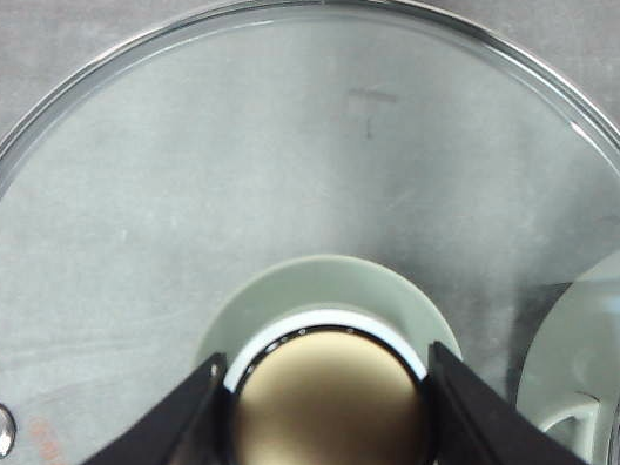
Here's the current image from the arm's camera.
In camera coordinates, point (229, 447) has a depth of 102 millimetres.
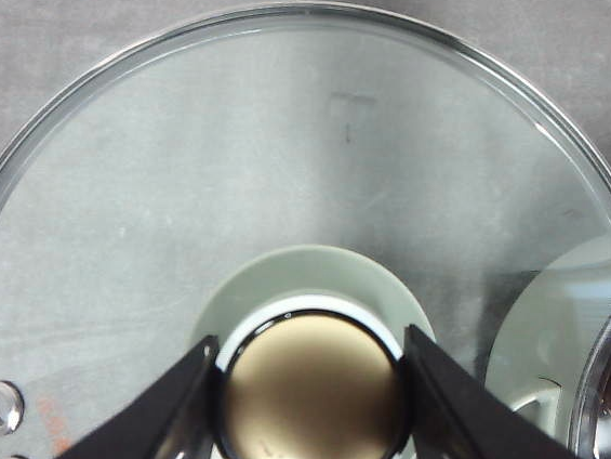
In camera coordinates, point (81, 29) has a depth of 411 millimetres.
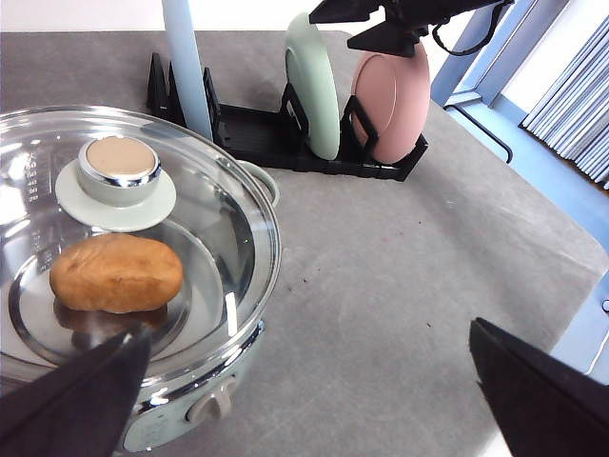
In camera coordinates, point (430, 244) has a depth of 650 millimetres.
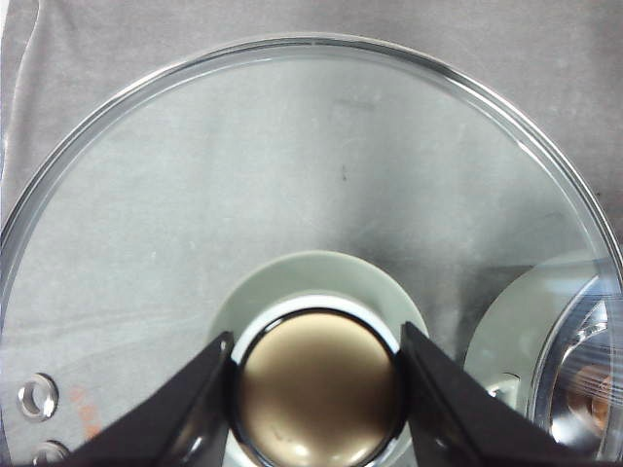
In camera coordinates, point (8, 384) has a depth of 383 millimetres.
